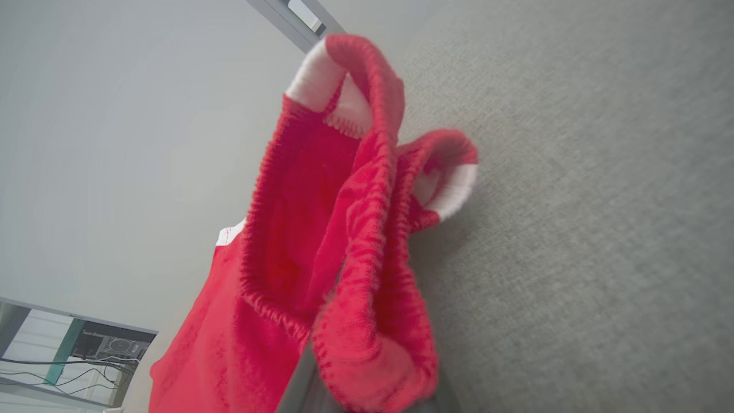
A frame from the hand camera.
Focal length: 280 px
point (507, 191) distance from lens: 96 mm
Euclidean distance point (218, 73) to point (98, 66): 187 mm
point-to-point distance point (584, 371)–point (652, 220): 39 mm
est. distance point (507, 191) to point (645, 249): 40 mm
